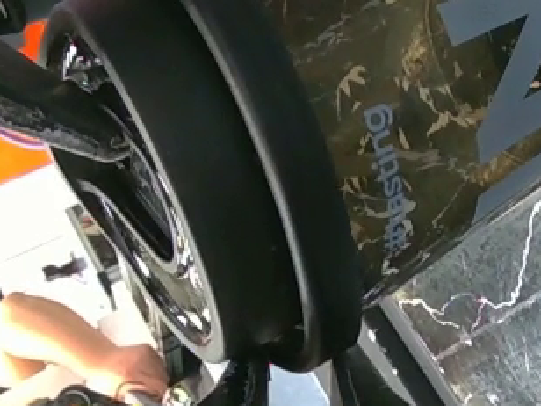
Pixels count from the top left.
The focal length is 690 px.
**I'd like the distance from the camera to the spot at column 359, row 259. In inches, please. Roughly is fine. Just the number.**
4

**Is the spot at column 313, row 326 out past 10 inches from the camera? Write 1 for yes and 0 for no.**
0

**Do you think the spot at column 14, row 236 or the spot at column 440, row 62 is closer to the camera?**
spot at column 440, row 62

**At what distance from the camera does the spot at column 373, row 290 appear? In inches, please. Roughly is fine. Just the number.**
5

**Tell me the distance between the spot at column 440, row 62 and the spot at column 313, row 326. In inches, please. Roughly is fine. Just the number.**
2

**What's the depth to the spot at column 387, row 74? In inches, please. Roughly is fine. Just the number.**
4

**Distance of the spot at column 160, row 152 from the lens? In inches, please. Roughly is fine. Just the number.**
4

